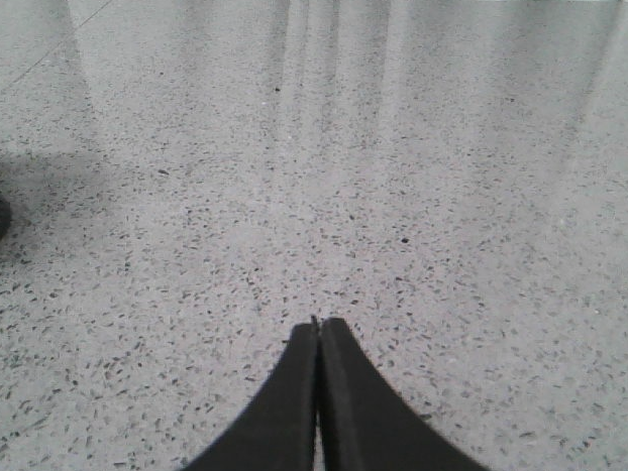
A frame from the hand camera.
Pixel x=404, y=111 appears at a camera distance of 329 mm.
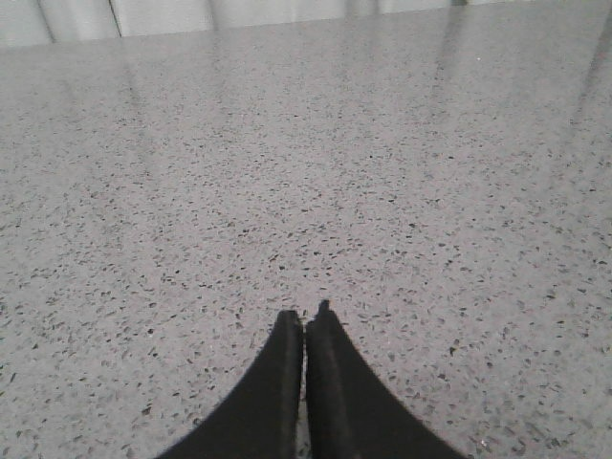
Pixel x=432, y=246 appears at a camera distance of 212 mm.
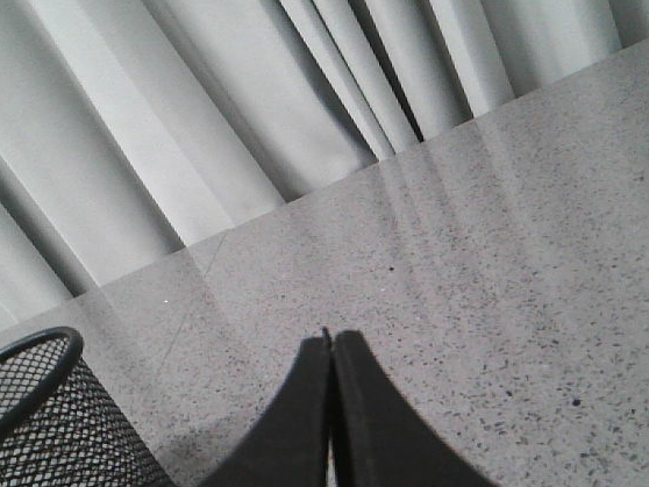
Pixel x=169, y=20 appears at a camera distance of 603 mm.
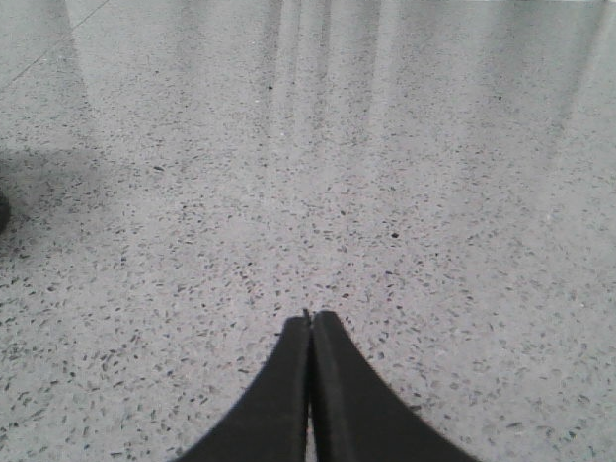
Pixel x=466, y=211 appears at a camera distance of 238 mm.
